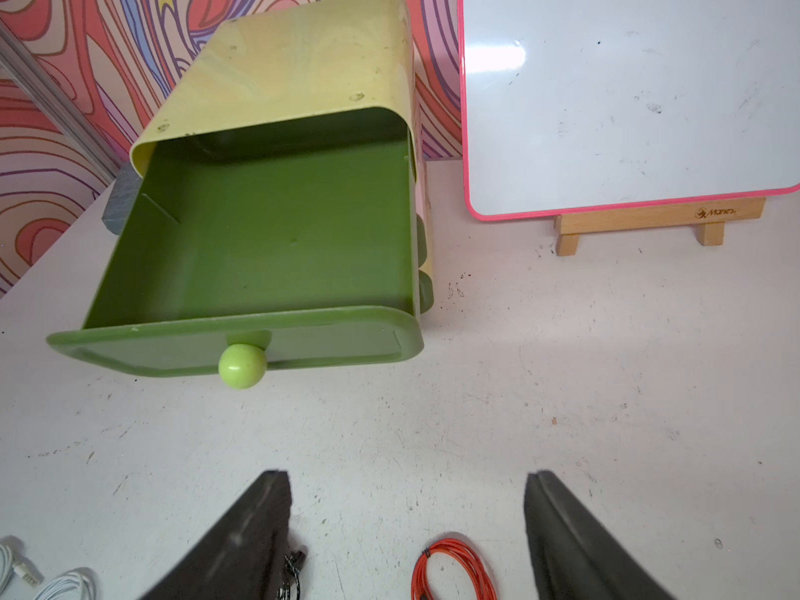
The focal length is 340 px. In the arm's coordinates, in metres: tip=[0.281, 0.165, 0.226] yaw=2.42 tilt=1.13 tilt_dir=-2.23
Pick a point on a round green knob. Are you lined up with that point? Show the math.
Round green knob: pixel (244, 359)
Where the gripper would land if it went straight down: (449, 547)
Offset right in the picture ~ -0.100 m
Offset up in the picture ~ 0.069 m
Picture right, in the arm's axes = (cos(yaw), sin(yaw)) = (cos(2.42), sin(2.42)) = (-0.751, 0.661)
Picture up, in the arm's axes = (-sin(yaw), cos(yaw)) = (-0.661, -0.751)
Move = offset right * picture right + offset up * picture up = -0.100 * (-0.751, 0.661) + 0.069 * (-0.661, -0.751) = (0.029, -0.118) m
Goal = tip + move = (0.281, 0.165) + (0.029, -0.118) = (0.310, 0.047) m
Distance to move = sqrt(0.029**2 + (-0.118)**2) = 0.122 m
Lined up (within 0.02 m)? 0.122 >= 0.02, so no
